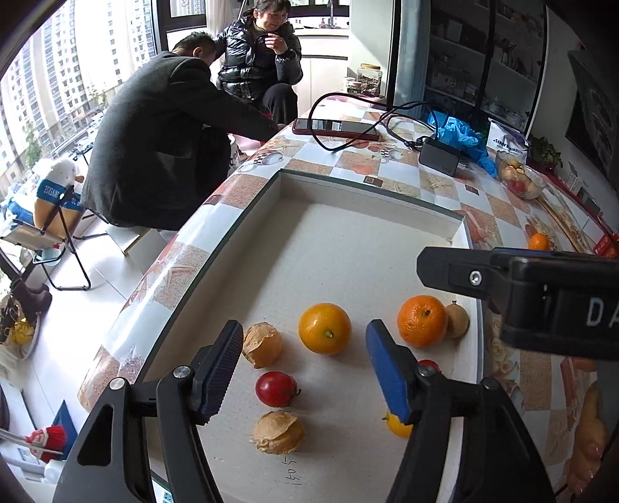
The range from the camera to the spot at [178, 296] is 7.1in.
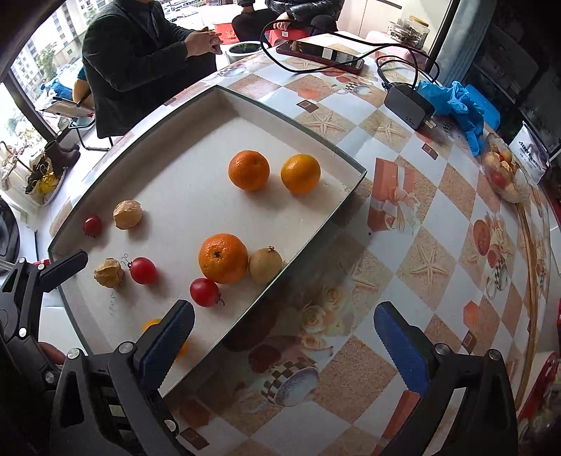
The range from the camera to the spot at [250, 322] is 6.4in.
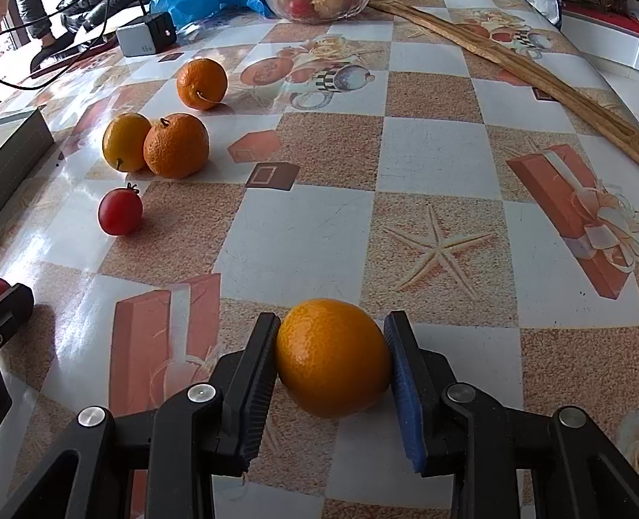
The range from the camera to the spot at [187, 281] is 6.0in.
